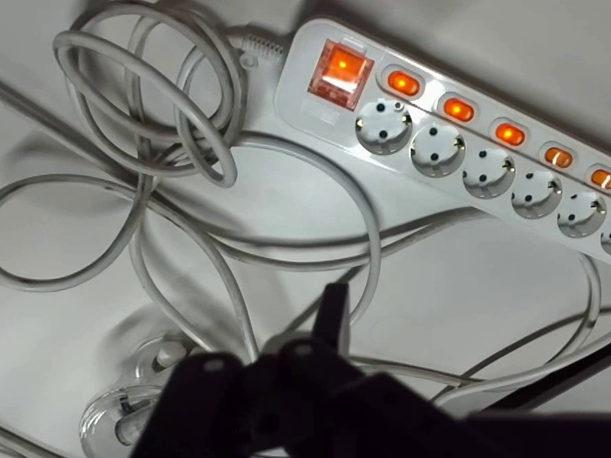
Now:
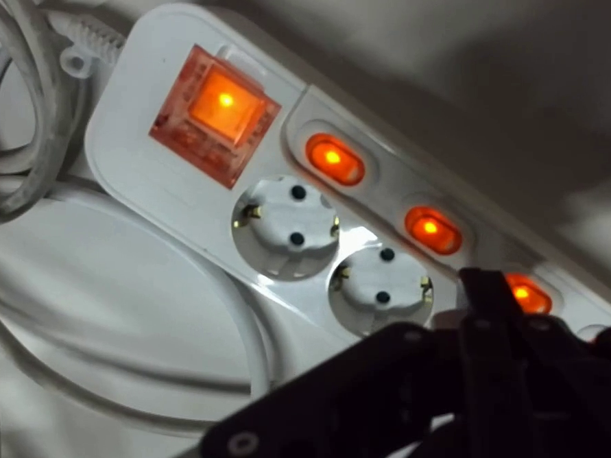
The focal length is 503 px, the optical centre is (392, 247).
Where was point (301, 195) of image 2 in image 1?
[382, 108]
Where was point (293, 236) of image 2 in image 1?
[381, 133]
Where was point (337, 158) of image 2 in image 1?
[404, 83]
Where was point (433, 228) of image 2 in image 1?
[458, 109]
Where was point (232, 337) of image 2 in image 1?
[345, 209]
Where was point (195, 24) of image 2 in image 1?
[326, 28]
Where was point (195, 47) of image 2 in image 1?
[327, 40]
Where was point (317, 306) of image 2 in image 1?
[406, 164]
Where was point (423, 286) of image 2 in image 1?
[455, 144]
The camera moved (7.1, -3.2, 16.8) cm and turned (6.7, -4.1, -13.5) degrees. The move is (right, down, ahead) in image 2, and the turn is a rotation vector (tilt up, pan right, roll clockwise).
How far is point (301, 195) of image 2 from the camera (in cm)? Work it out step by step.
Match in image 1: (382, 108)
Lens distortion: small
Without the rotation = (382, 108) rotated by (-6.7, 4.1, 13.5) degrees = (443, 174)
Shift in x = 443 − 301 = 142 px
Pixels from centre = 443 − 392 = 51 px
Depth = (focal length × move right − pixels from centre × move ahead) ÷ shift = (503 × 7.1 − 51 × 16.8) ÷ 142 = (3571.3 − 856.8) ÷ 142 = 2714.5 ÷ 142 = 19.1 cm
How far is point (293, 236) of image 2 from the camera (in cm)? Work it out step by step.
Match in image 1: (381, 133)
Lens distortion: small
Without the rotation = (381, 133) rotated by (-6.7, 4.1, 13.5) degrees = (436, 198)
Shift in x = 436 − 293 = 143 px
Pixels from centre = 436 − 392 = 44 px
Depth = (focal length × move right − pixels from centre × move ahead) ÷ shift = (503 × 7.1 − 44 × 16.8) ÷ 143 = (3571.3 − 739.2) ÷ 143 = 2832.1 ÷ 143 = 19.8 cm
